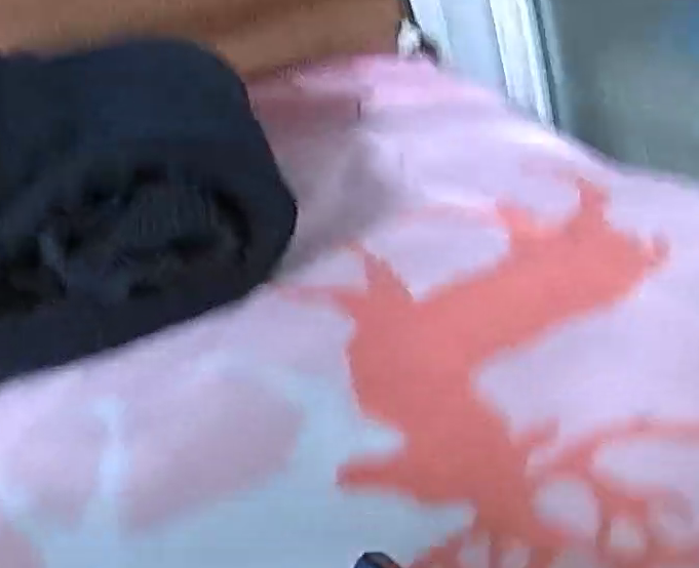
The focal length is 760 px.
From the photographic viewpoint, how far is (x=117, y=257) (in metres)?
0.293

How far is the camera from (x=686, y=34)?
43.6cm

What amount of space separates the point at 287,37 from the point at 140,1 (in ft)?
0.340

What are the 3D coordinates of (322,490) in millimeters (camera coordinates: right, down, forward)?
(-7, 62, 226)

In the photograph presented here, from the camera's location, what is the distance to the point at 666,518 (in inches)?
7.49

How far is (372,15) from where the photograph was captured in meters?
0.537

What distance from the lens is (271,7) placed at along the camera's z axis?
0.496m

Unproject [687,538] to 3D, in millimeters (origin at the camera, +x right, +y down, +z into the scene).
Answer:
(92, 61, 182)

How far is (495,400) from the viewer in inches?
9.94

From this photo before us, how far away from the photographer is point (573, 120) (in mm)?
559

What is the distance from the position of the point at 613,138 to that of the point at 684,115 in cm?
8.5

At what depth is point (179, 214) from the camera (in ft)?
0.969

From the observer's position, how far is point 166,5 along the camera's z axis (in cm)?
46.0

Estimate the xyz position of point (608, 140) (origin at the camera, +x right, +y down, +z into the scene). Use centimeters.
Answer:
(19.9, -11.3, 55.8)
